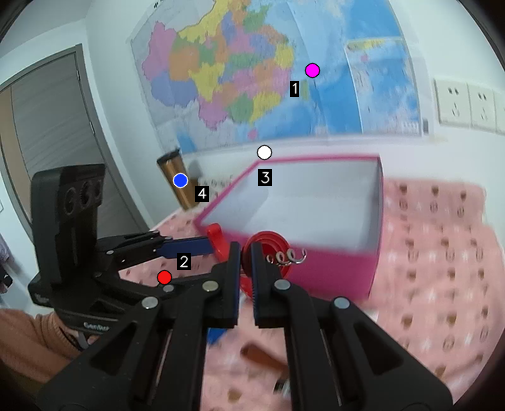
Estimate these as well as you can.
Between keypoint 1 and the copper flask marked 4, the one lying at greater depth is the copper flask marked 4.
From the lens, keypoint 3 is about 0.497 m away.
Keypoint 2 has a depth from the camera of 0.369 m.
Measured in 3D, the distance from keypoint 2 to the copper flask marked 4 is 0.321 m.
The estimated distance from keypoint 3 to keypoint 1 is 0.245 m.
